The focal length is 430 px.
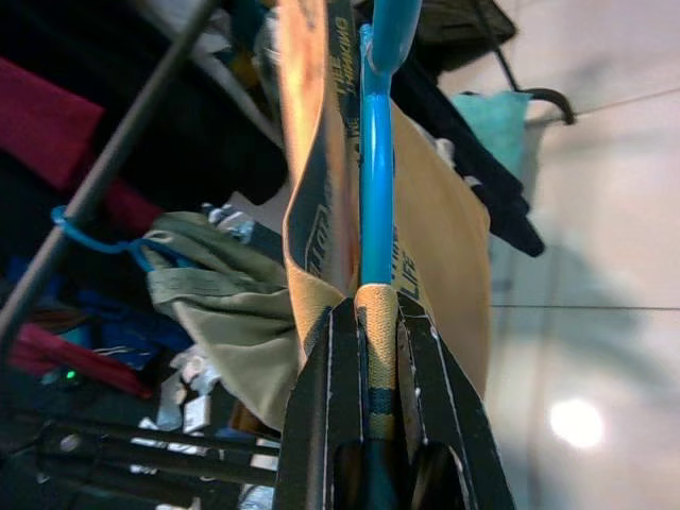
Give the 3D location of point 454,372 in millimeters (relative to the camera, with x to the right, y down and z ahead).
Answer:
(20, 21, 75)

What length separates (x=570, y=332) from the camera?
90.5 centimetres

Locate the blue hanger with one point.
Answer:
[377, 182]

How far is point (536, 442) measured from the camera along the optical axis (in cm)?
85.3

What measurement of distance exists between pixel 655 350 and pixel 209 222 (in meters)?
0.83

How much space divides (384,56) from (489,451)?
10.7cm

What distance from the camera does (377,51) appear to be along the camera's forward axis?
0.410 feet

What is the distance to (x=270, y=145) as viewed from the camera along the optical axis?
0.66 meters

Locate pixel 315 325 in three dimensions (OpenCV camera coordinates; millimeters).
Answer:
(-7, 18, 105)

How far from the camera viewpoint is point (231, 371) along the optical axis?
0.36m

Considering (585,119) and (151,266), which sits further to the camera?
(585,119)

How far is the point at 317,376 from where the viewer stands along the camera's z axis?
0.248ft

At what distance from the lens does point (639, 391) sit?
0.80 metres

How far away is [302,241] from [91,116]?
16.00 inches

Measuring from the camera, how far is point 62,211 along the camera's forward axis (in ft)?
1.04

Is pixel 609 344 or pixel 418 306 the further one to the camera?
pixel 609 344

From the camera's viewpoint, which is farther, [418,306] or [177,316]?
[177,316]
